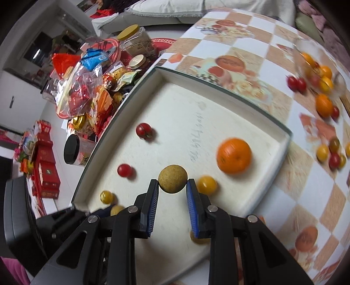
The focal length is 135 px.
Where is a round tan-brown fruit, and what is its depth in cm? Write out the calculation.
Position in the image: (173, 179)
Endpoints: (162, 189), (183, 168)
Size in pixels = sqrt((183 - 162)^2 + (189 - 168)^2) = 30 px
Real size ≈ 2.7 cm
Depth = focal length * real size / size in pixels = 135 * 2.7 / 30 = 12.2 cm
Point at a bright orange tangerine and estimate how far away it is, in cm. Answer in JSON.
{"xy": [234, 154], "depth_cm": 11.7}
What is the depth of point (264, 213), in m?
0.12
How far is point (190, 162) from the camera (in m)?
0.16
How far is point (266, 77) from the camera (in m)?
0.15
